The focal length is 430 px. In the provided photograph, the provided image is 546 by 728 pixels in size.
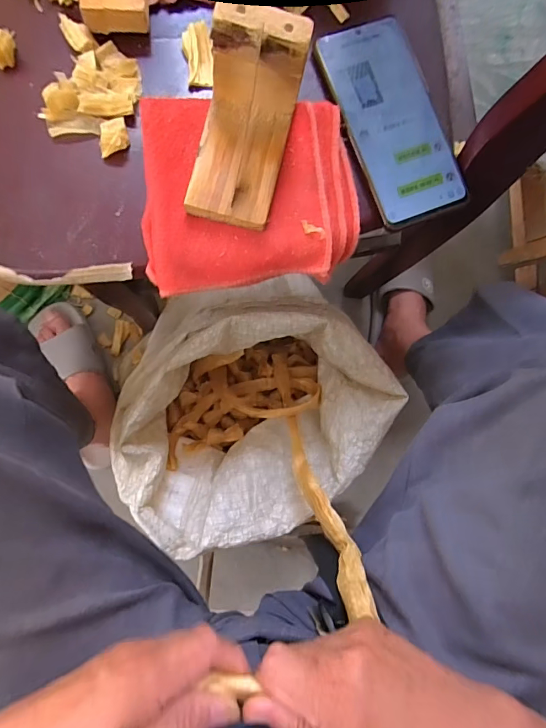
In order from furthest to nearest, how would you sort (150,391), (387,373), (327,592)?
(387,373) > (150,391) > (327,592)

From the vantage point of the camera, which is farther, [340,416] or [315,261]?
[340,416]

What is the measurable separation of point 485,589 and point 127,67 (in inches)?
18.47

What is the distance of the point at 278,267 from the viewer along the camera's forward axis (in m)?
0.339

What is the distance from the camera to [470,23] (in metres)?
0.471

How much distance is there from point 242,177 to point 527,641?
1.251ft

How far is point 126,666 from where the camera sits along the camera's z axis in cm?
23.2

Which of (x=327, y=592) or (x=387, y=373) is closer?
(x=327, y=592)

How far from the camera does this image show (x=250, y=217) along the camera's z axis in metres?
0.308

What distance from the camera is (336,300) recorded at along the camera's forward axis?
0.771 metres

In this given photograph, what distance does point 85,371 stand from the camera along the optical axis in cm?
66.4

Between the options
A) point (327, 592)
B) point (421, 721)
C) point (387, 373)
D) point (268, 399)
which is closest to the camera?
point (421, 721)

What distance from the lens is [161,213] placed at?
1.020 ft

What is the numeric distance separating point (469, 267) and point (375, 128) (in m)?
0.549

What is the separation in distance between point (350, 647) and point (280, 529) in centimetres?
26.8

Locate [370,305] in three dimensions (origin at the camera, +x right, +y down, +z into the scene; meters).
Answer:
(0.177, -0.107, 0.778)

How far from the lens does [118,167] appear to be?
0.325 meters

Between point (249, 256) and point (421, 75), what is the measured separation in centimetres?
21.1

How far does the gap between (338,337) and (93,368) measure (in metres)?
0.401

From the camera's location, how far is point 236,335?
50.8 cm

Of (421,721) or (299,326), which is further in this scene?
(299,326)

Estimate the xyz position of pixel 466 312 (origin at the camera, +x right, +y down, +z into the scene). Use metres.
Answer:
(0.254, -0.068, 0.560)

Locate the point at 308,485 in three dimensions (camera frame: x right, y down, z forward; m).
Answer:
(0.039, 0.134, 0.472)
